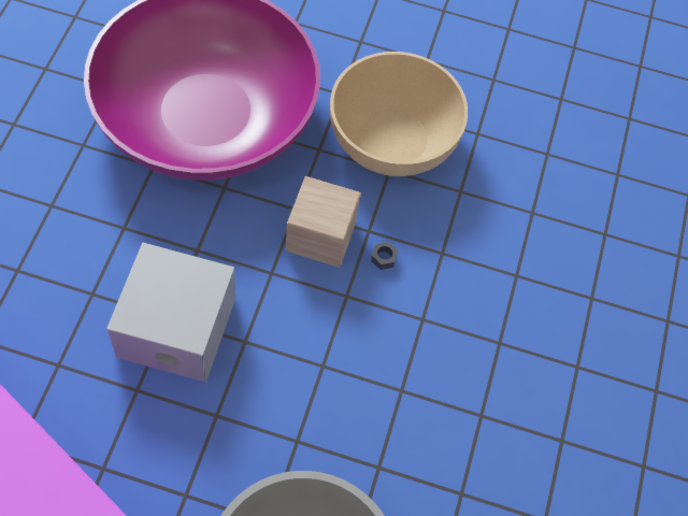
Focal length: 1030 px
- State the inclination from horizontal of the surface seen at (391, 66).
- 79°.
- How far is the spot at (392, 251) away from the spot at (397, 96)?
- 13.0 cm.
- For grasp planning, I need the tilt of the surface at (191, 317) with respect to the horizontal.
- 0°.
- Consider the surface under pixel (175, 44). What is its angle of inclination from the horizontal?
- 36°.
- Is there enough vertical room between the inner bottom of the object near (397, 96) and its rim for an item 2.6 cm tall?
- Yes.
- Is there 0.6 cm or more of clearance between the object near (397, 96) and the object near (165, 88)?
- Yes.
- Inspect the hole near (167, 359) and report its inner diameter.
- 1.7 cm.
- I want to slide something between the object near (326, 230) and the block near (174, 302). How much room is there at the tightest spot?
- 4.8 cm.
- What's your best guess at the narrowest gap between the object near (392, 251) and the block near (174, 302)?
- 9.6 cm.
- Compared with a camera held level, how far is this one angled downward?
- 62°.
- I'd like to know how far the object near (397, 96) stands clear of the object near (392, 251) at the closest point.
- 4.7 cm.
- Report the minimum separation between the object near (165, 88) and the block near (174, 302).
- 5.6 cm.
